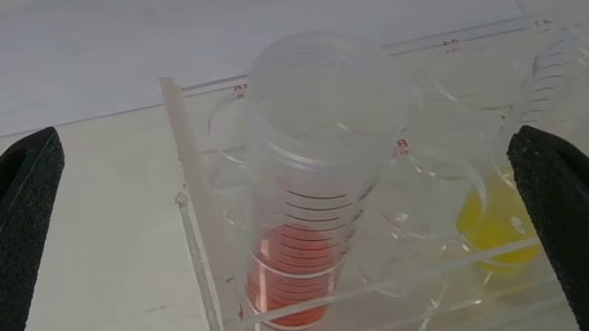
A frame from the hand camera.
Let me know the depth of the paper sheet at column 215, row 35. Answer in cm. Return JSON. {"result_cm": 30.3}
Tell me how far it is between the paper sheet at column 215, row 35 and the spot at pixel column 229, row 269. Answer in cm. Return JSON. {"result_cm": 14.0}
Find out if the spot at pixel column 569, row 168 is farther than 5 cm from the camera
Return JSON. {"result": true}
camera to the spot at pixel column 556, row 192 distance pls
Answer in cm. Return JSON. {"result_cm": 11.0}
